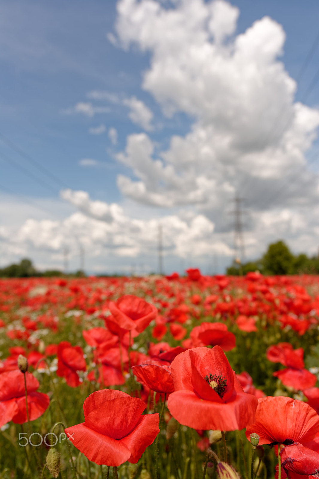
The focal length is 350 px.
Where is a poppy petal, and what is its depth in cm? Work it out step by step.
Location: (98, 445)
Opposite edges: (64, 429), (127, 459)
Apparent size = √((127 − 64)² + (459 − 429)²) = 70 px
Actual size ≈ 5.3 cm
Depth = focal length × actual size / apparent size = 350 × 5.3 / 70 = 26.5 cm
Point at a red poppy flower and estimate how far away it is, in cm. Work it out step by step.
Location: (114, 428)
Opposite edges: (67, 433), (158, 423)
Apparent size = √((158 − 67)² + (433 − 423)²) = 92 px
Actual size ≈ 7.3 cm
Depth = focal length × actual size / apparent size = 350 × 7.3 / 92 = 27.8 cm
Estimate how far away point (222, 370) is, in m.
0.293
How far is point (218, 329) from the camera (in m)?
0.411
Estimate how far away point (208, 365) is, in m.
0.298
